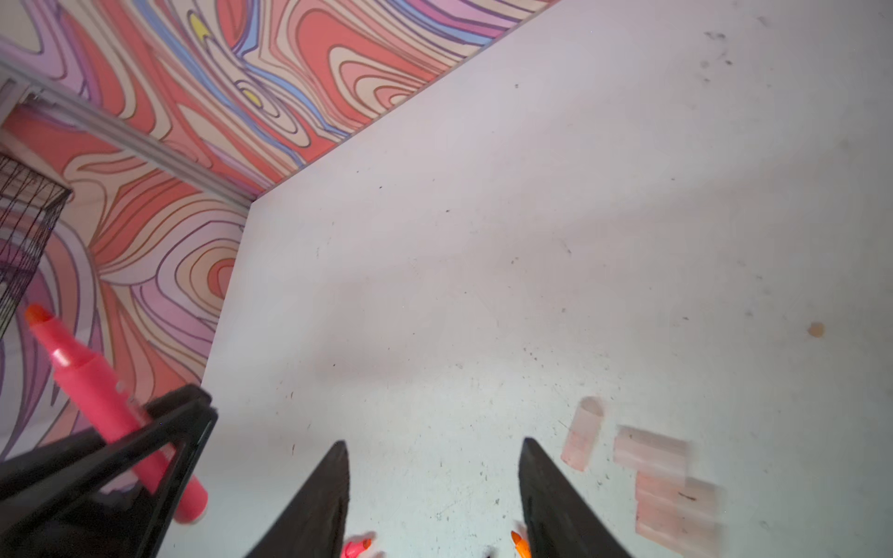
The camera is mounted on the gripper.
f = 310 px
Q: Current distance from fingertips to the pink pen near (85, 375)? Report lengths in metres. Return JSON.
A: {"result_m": 0.142}
